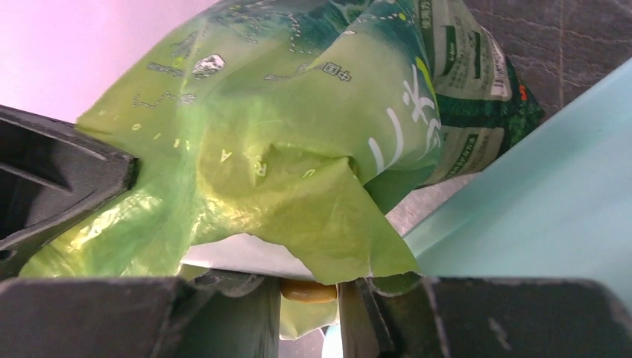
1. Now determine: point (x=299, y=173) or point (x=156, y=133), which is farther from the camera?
Point (x=156, y=133)
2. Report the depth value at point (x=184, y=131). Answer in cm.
Approx. 13.1 centimetres
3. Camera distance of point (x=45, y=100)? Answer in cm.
Approx. 55.0 centimetres
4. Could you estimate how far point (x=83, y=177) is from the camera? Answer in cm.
Approx. 13.6 centimetres
